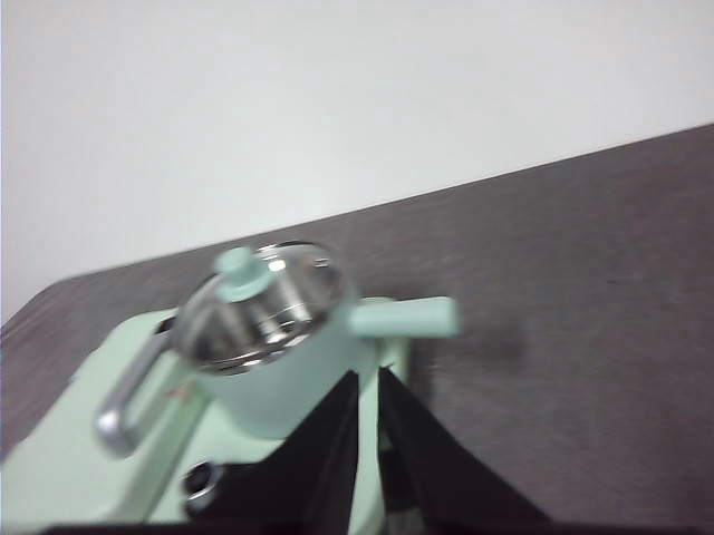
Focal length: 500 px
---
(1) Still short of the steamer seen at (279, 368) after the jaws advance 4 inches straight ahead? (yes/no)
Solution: Yes.
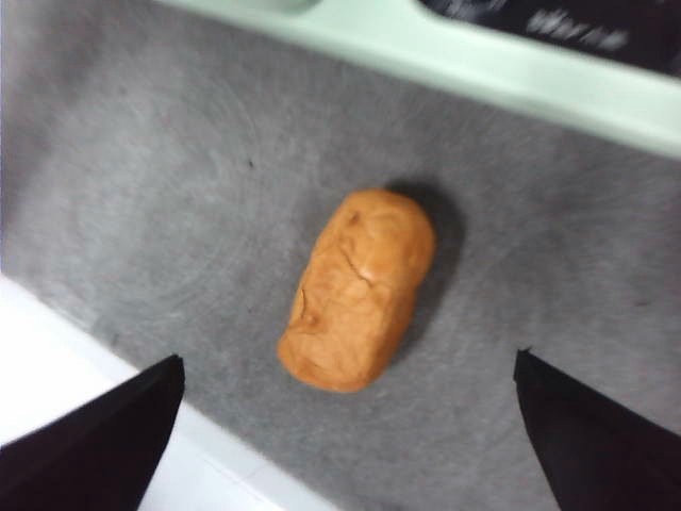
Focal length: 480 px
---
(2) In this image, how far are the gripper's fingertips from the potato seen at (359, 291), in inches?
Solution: 2.9
